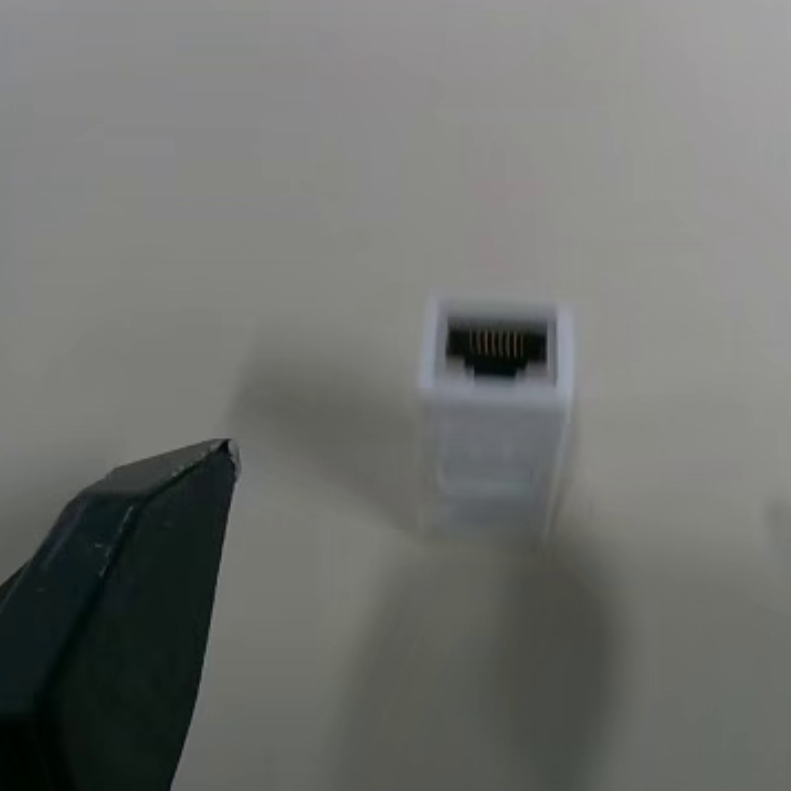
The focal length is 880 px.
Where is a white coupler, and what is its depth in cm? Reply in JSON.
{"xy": [497, 413], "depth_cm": 12.9}
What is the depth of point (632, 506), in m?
0.128
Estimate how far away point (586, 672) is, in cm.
11.5
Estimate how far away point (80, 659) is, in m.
0.063
